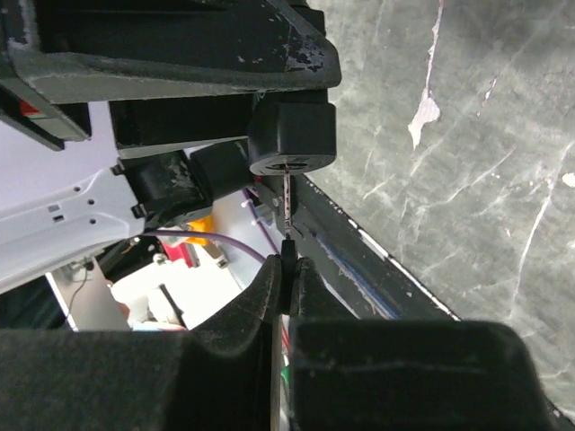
Query: Find the depth of pixel <160, 257>.
Result: 147.4 cm
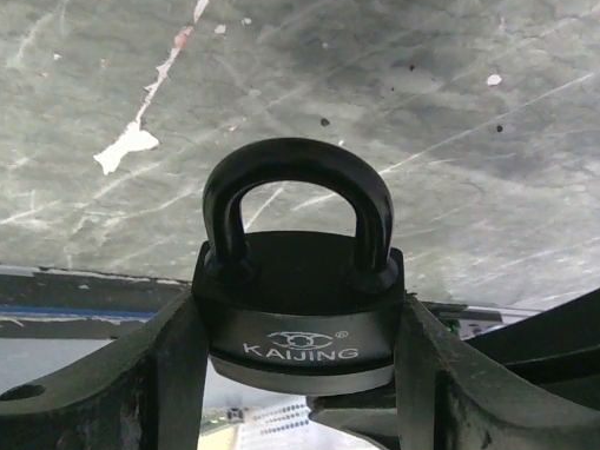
Query: Find the depth of pixel <494, 277>.
Result: 44.3 cm
